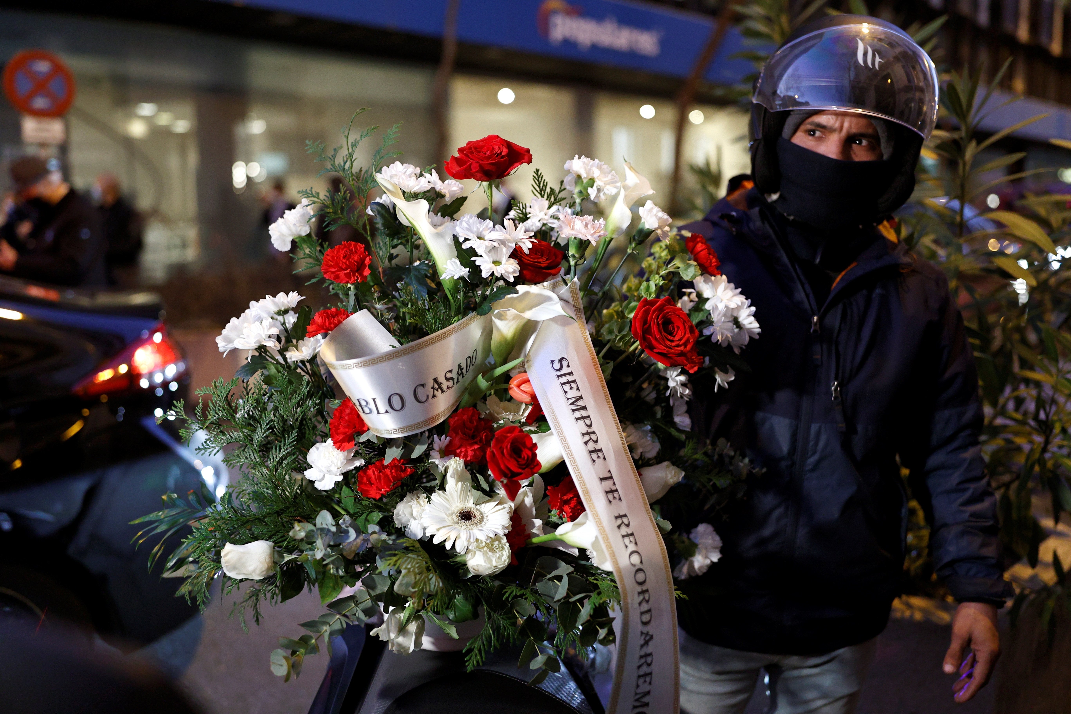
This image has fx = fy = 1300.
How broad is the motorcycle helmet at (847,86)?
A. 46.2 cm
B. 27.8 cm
B.
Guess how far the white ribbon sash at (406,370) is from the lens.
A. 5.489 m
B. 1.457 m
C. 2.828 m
B.
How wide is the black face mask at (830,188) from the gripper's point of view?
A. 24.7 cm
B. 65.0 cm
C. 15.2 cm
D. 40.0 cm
C.
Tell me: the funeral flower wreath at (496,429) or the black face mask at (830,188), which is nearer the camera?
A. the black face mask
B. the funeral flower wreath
B.
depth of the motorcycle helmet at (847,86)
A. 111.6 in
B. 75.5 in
B.
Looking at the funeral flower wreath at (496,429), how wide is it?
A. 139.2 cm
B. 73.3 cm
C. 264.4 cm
B.
